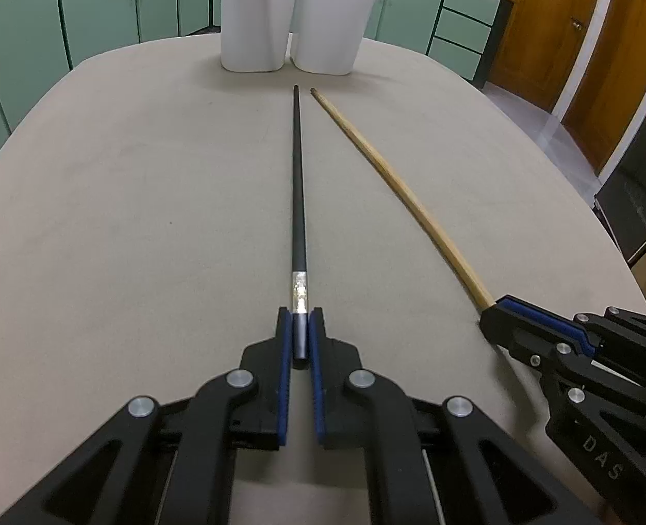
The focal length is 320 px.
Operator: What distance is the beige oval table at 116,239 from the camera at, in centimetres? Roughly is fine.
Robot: 13 cm
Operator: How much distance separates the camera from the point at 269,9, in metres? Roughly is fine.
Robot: 0.21 m
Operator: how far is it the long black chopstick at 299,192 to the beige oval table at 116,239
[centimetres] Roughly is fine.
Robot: 10 cm
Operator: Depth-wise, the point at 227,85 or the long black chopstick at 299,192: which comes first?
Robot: the long black chopstick at 299,192
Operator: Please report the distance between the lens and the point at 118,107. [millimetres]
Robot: 204 mm
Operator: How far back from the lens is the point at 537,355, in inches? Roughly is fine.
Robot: 4 in
